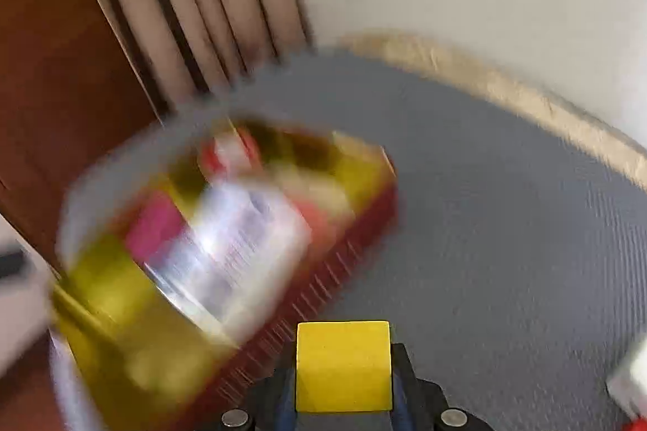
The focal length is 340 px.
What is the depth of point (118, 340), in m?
0.219
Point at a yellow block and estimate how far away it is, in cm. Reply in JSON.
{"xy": [343, 360], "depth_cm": 10.0}
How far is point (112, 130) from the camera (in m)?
0.722
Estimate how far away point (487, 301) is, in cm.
19.0
